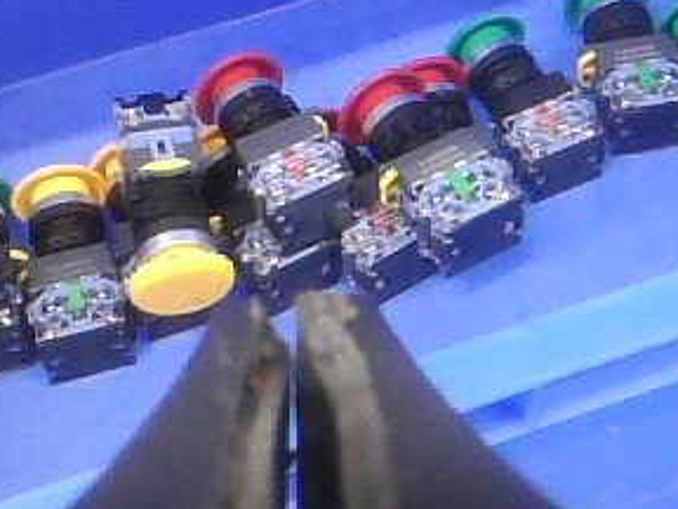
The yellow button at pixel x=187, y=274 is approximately 0.036 meters in width.
